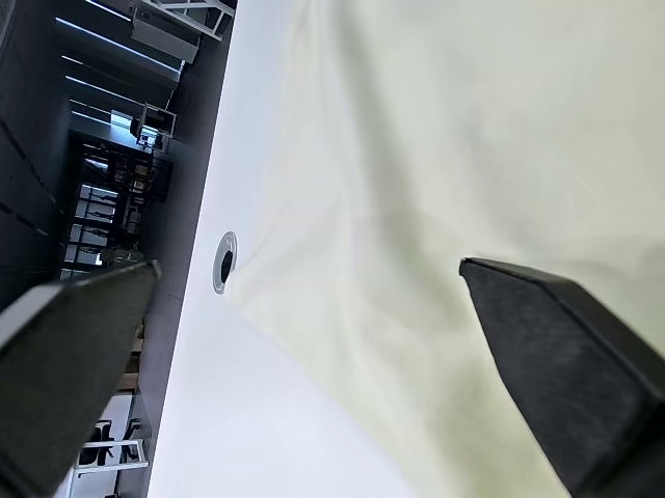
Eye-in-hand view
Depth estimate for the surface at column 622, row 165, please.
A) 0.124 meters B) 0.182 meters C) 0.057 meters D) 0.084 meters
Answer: D)
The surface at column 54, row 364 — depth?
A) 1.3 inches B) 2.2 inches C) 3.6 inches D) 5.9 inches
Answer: B)
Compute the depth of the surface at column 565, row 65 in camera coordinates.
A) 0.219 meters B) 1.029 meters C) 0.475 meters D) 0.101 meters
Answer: D)
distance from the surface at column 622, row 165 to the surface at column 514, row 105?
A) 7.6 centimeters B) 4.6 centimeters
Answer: B)
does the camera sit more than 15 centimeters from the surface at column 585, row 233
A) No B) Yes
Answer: A)
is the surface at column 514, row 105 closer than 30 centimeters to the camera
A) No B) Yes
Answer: B)
